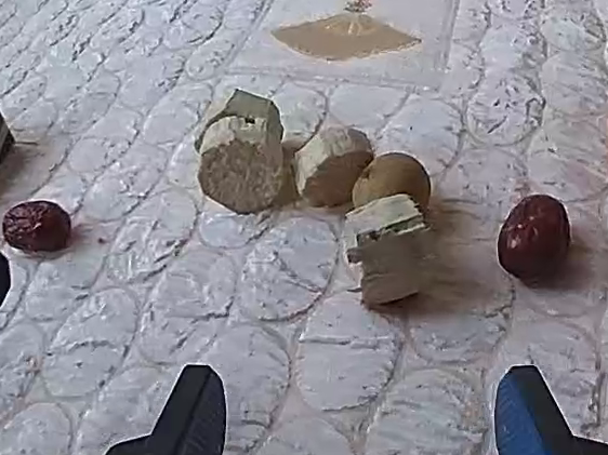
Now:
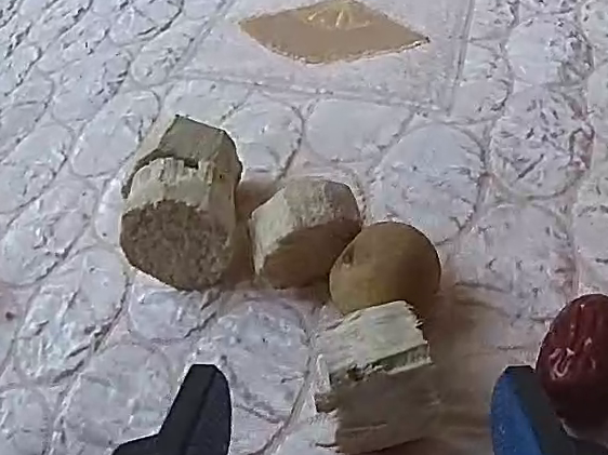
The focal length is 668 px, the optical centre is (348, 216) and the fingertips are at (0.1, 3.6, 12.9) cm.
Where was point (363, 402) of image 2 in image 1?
[379, 256]
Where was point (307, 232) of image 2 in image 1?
[337, 160]
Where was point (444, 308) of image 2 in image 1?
[433, 215]
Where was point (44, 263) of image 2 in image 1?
[129, 202]
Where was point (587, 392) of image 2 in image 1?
[532, 254]
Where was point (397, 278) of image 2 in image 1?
[401, 186]
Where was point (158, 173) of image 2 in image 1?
[226, 125]
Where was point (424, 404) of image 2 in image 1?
[421, 258]
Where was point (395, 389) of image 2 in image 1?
[401, 247]
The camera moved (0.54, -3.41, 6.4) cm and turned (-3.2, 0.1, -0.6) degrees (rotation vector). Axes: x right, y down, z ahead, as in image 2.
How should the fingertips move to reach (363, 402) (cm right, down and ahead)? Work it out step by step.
Same point in image 1: (379, 256)
Lens distortion: small
Without the rotation = (379, 256) rotated by (3.2, -0.1, 0.6) degrees = (378, 219)
Shift in y = 219 - 402 = -183 px
Pixels from centre = 219 - 216 = 3 px
Depth = (focal length × move down - pixels from centre × move ahead) / shift = (668 × (-3.41) - 3 × 6.4) / (-183) = (-2277.88 - 19.2) / (-183) = -2297.08 / (-183) = 12.6 cm
Right of the camera = (x - centre x) × depth / focal length = (363 - 348) × 12.6 / 668 = 0.3 cm
Down from the camera = (y - centre y) × depth / focal length = (402 - 216) × 12.6 / 668 = 3.5 cm
From the fingertips = (right, down, depth) - fingertips = (0.3, 3.5, 12.6) - (0.1, 3.6, 12.9) = (0.2, -0.1, -0.3) cm
Between the fingers? yes
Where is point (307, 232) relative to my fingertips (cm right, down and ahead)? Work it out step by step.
Same point in image 1: (337, 160)
Lens distortion: small
Without the rotation = (337, 160) rotated by (3.2, -0.1, 0.6) degrees = (337, 122)
Shift in y = 122 - 232 = -110 px
Pixels from centre = 122 - 216 = -94 px
Depth = (focal length × move down - pixels from centre × move ahead) / shift = (668 × (-3.41) - (-94) × 6.4) / (-110) = (-2277.88 - (-601.6)) / (-110) = -1676.28 / (-110) = 15.2 cm
Right of the camera = (x - centre x) × depth / focal length = (307 - 348) × 15.2 / 668 = -0.9 cm
Down from the camera = (y - centre y) × depth / focal length = (232 - 216) × 15.2 / 668 = 0.4 cm
From the fingertips = (right, down, depth) - fingertips = (-0.9, 0.4, 15.2) - (0.1, 3.6, 12.9) = (-1.0, -3.2, 2.3) cm
Between the fingers? no
